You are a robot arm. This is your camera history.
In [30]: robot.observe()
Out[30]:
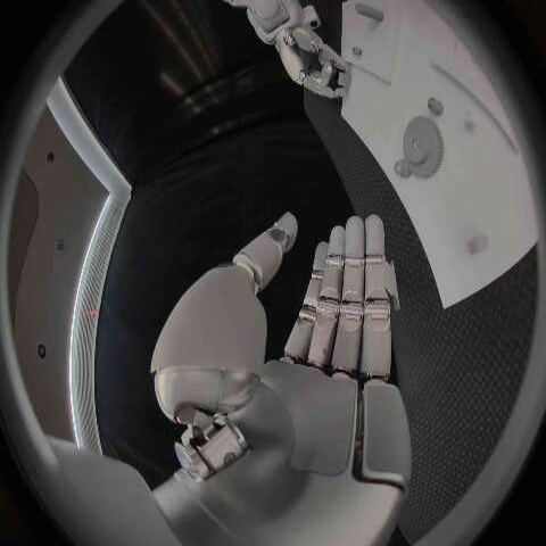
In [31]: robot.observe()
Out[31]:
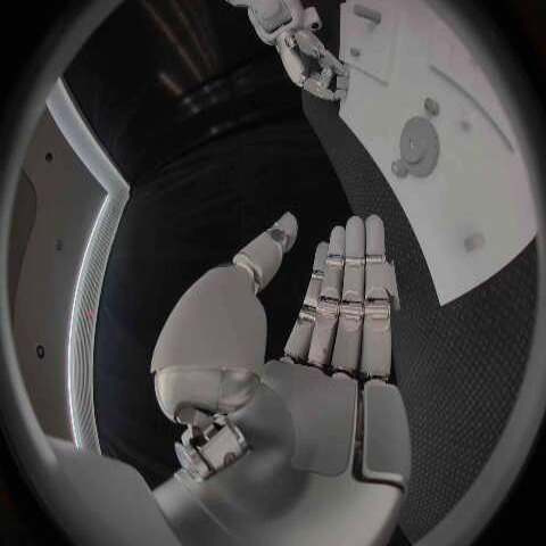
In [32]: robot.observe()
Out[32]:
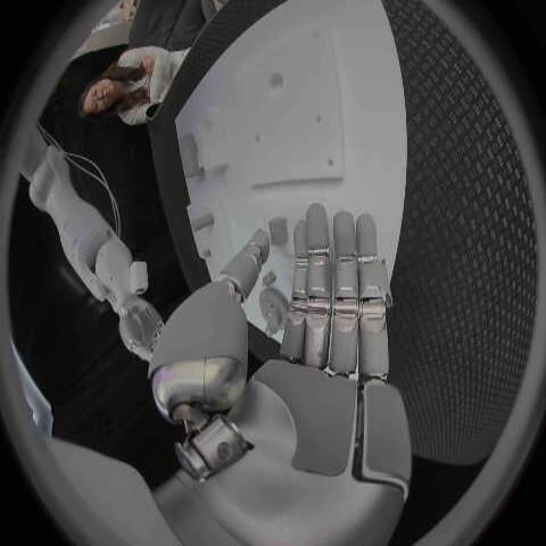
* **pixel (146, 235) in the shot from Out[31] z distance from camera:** 34.1 inches
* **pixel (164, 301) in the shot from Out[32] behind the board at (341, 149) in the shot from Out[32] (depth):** 40.2 inches
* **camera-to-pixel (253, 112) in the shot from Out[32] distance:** 5.1 inches
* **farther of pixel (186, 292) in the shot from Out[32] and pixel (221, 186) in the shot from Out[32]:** Pixel (186, 292) in the shot from Out[32]
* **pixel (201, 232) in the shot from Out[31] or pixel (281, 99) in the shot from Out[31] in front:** Pixel (201, 232) in the shot from Out[31]
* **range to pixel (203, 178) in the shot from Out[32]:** 9.4 inches
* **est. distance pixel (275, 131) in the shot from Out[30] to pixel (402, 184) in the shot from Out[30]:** 46.6 inches
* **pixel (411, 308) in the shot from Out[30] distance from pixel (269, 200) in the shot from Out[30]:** 28.7 inches
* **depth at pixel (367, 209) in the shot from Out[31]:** 11.5 inches
